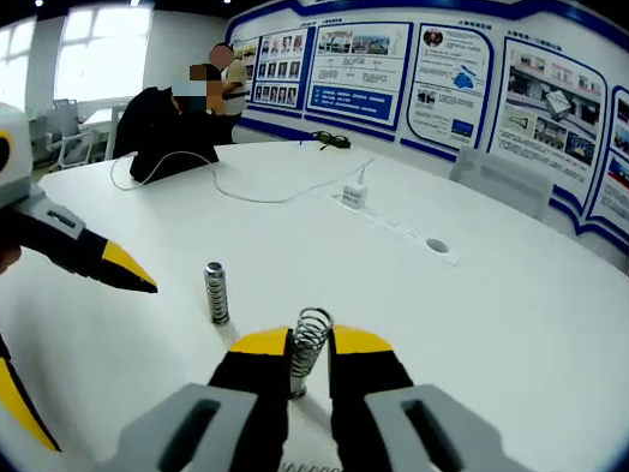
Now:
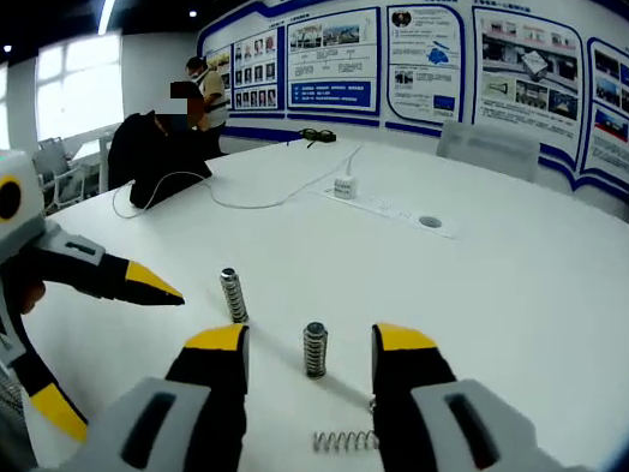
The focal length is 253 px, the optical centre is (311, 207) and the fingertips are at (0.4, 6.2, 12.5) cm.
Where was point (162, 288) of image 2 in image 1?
[137, 274]
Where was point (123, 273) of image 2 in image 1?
[100, 251]
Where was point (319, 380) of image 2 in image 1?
[298, 401]
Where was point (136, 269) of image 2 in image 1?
[113, 250]
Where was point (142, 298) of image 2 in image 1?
[115, 280]
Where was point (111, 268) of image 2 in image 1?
[88, 244]
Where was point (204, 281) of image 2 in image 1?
[187, 272]
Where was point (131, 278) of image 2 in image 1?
[107, 258]
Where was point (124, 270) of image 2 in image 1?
[101, 249]
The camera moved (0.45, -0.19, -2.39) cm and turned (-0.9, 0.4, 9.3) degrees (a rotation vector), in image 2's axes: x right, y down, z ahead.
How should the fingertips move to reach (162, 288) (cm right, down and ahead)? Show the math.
In image 1: (137, 274)
Lens distortion: too large to triangulate
Estimated depth ≈ 15.0 cm
Right of the camera ≈ -10.6 cm
Down from the camera ≈ 5.7 cm
From the fingertips = (right, down, depth) - fingertips = (-10.6, 5.7, 15.0) - (0.4, 6.2, 12.5) = (-11.0, -0.5, 2.5) cm
Between the fingers? no
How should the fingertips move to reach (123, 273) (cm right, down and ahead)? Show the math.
In image 1: (100, 251)
Lens distortion: too large to triangulate
Estimated depth ≈ 13.5 cm
Right of the camera ≈ -13.1 cm
Down from the camera ≈ 4.5 cm
From the fingertips = (right, down, depth) - fingertips = (-13.1, 4.5, 13.5) - (0.4, 6.2, 12.5) = (-13.5, -1.7, 1.0) cm
Between the fingers? no
